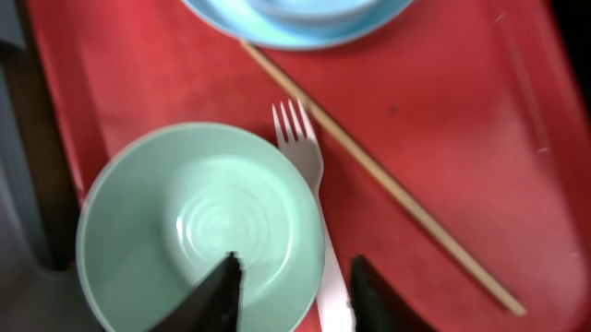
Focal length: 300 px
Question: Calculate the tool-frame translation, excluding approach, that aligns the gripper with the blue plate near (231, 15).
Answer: 4.0 centimetres to the left and 7.6 centimetres up.

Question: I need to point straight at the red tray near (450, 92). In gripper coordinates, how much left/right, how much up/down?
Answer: 9.9 centimetres to the right and 3.1 centimetres up.

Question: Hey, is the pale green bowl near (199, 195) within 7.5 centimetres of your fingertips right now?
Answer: Nope.

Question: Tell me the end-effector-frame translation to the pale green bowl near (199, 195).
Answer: 6.0 centimetres to the left, 2.7 centimetres down and 9.0 centimetres forward.

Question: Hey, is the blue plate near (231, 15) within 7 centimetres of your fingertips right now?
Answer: Nope.

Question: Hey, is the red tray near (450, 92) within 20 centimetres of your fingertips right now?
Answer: Yep.

